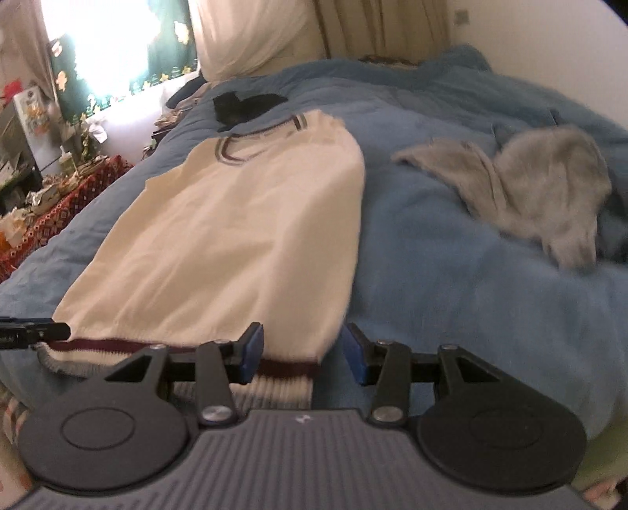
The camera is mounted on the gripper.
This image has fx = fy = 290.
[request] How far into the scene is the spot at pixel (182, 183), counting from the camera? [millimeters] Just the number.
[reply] 492
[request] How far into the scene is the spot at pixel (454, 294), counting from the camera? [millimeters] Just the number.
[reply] 170
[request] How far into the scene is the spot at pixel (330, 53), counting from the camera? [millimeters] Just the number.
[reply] 1416
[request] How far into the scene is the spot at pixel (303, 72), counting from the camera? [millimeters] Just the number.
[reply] 1256
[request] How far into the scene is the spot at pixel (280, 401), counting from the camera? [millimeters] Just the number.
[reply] 133
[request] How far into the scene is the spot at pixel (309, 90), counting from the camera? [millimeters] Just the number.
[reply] 1070
